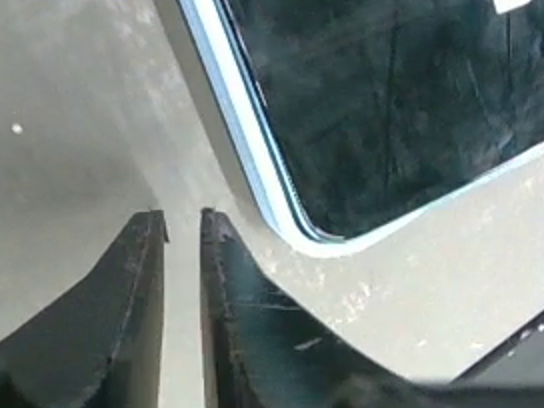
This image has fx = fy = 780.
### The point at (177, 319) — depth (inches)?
6.9

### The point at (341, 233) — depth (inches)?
6.8

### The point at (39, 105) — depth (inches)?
5.5

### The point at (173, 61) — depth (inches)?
5.9

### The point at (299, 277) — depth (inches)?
7.4

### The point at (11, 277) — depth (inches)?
5.9

